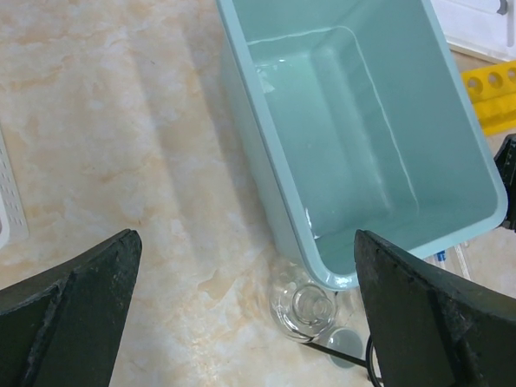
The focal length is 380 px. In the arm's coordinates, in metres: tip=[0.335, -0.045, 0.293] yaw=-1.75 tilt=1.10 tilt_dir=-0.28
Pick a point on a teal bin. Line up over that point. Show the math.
Teal bin: pixel (368, 152)
Going straight down, the gripper lands at: (196, 262)
Error right in the picture: about 0.216 m
Error up in the picture: about 0.142 m
Picture right, in the arm's axes = (cos(yaw), sin(yaw)) = (cos(-1.75), sin(-1.75)) = (-0.178, -0.984)
Picture up, in the arm's axes = (-sin(yaw), cos(yaw)) = (0.984, -0.178)
Move = error right * picture right + error up * picture up = 0.216 * (-0.178, -0.984) + 0.142 * (0.984, -0.178) = (0.101, -0.238) m
Target = tip + move = (0.335, -0.045) + (0.101, -0.238) = (0.436, -0.283) m
Length of the move = sqrt(0.101^2 + (-0.238)^2) = 0.259 m
Lined up to begin with (within 0.02 m)? 0.259 >= 0.02, so no
